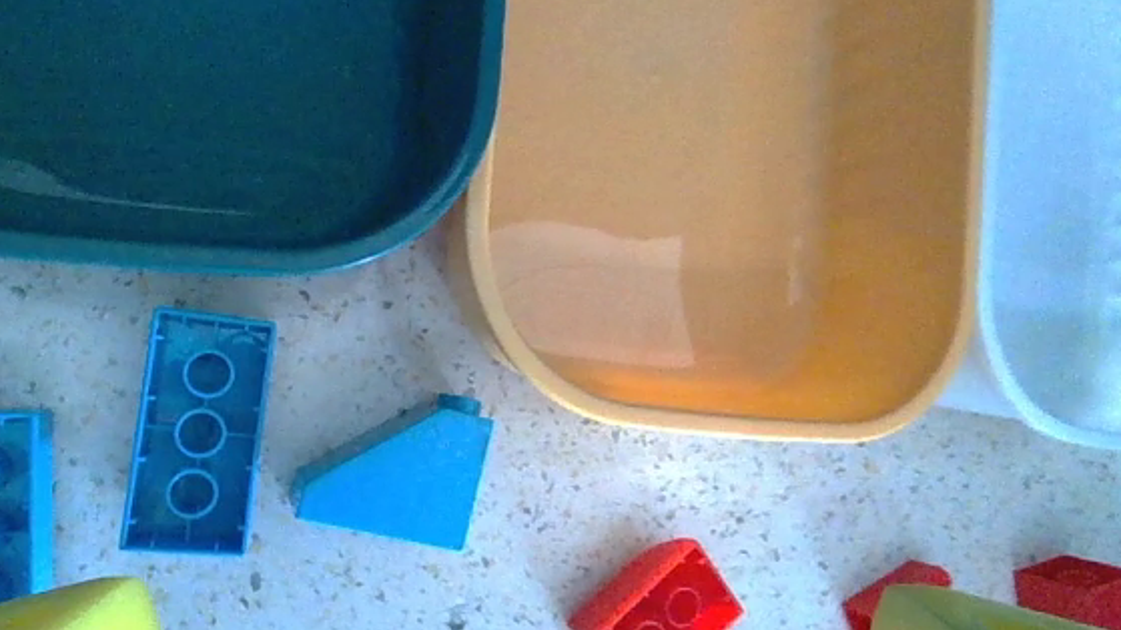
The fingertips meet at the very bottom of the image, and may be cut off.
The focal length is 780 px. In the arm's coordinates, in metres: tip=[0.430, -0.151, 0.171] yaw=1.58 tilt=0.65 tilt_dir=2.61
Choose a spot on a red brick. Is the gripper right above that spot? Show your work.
Red brick: pixel (656, 620)
Spot straight below the gripper: (346, 497)
Error right in the image ≈ 0.100 m
Error up in the image ≈ -0.045 m
Image right, in the arm's axes = (cos(yaw), sin(yaw)) = (cos(1.58), sin(1.58)) = (-0.009, 1.000)
Image up, in the arm's axes = (-sin(yaw), cos(yaw)) = (-1.000, -0.009)
Move = error right * image right + error up * image up = 0.100 * (-0.009, 1.000) + (-0.045) * (-1.000, -0.009) = (0.044, 0.100) m
Target = tip + move = (0.430, -0.151) + (0.044, 0.100) = (0.474, -0.051) m
Length of the move = sqrt(0.044^2 + 0.100^2) = 0.109 m
Lined up (within 0.02 m)? 0.109 >= 0.02, so no
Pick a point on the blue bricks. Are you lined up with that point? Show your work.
Blue bricks: pixel (197, 432)
Spot straight below the gripper: (346, 497)
Error right in the image ≈ -0.039 m
Error up in the image ≈ 0.017 m
Image right, in the arm's axes = (cos(yaw), sin(yaw)) = (cos(1.58), sin(1.58)) = (-0.009, 1.000)
Image up, in the arm's axes = (-sin(yaw), cos(yaw)) = (-1.000, -0.009)
Move = error right * image right + error up * image up = -0.039 * (-0.009, 1.000) + 0.017 * (-1.000, -0.009) = (-0.017, -0.039) m
Target = tip + move = (0.430, -0.151) + (-0.017, -0.039) = (0.413, -0.190) m
Length of the move = sqrt((-0.017)^2 + (-0.039)^2) = 0.043 m
Lined up (within 0.02 m)? 0.043 >= 0.02, so no
